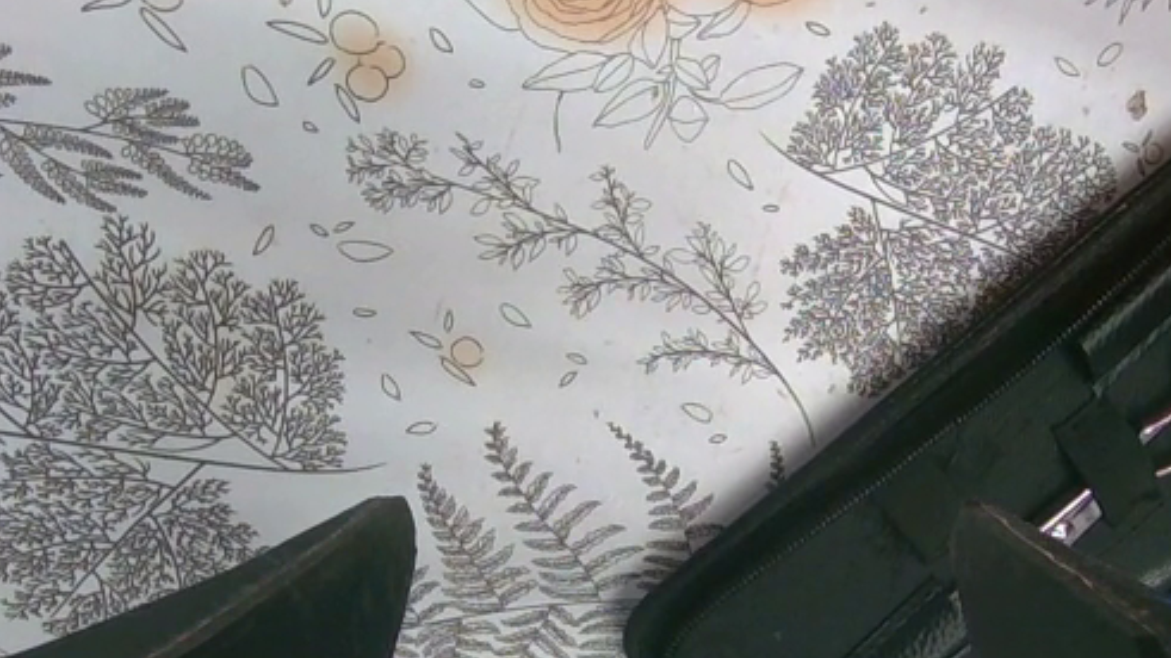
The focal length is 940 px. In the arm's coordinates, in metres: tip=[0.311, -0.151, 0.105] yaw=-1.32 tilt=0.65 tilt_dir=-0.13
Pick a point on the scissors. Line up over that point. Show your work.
Scissors: pixel (1079, 516)
Going straight down, the gripper lands at: (593, 390)
Error right in the picture ≈ 0.131 m
Error up in the picture ≈ -0.040 m
Picture right, in the arm's axes = (cos(yaw), sin(yaw)) = (cos(-1.32), sin(-1.32)) = (0.248, -0.969)
Picture up, in the arm's axes = (-sin(yaw), cos(yaw)) = (0.969, 0.248)
Move = error right · picture right + error up · picture up = 0.131 · (0.248, -0.969) + (-0.040) · (0.969, 0.248) = (-0.006, -0.137) m
New position = tip + move = (0.311, -0.151) + (-0.006, -0.137) = (0.305, -0.288) m
Distance to move = √((-0.006)² + (-0.137)²) = 0.137 m
Already lined up (within 0.02 m)? 0.137 ≥ 0.02, so no
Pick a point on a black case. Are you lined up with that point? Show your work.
Black case: pixel (802, 652)
Going straight down, the gripper lands at: (593, 390)
Error right in the picture ≈ 0.054 m
Error up in the picture ≈ -0.076 m
Picture right, in the arm's axes = (cos(yaw), sin(yaw)) = (cos(-1.32), sin(-1.32)) = (0.248, -0.969)
Picture up, in the arm's axes = (-sin(yaw), cos(yaw)) = (0.969, 0.248)
Move = error right · picture right + error up · picture up = 0.054 · (0.248, -0.969) + (-0.076) · (0.969, 0.248) = (-0.060, -0.071) m
New position = tip + move = (0.311, -0.151) + (-0.060, -0.071) = (0.251, -0.222) m
Distance to move = √((-0.060)² + (-0.071)²) = 0.093 m
Lined up (within 0.02 m)? 0.093 ≥ 0.02, so no
